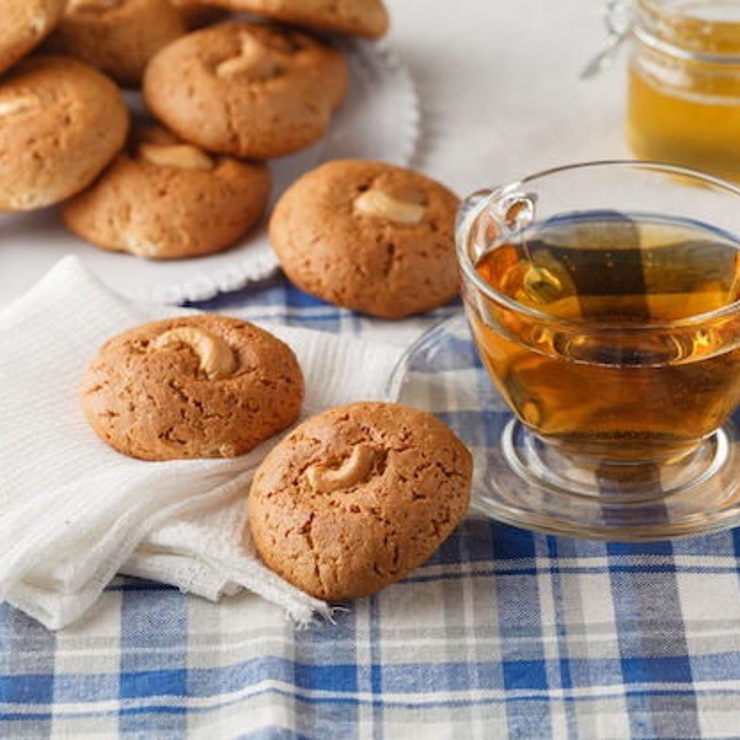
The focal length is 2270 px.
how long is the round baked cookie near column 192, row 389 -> approx. 6.8 centimetres
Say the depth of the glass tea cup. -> approx. 68.5 centimetres
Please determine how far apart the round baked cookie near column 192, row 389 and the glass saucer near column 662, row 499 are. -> approx. 14.4 centimetres
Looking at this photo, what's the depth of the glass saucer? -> approx. 66.5 centimetres
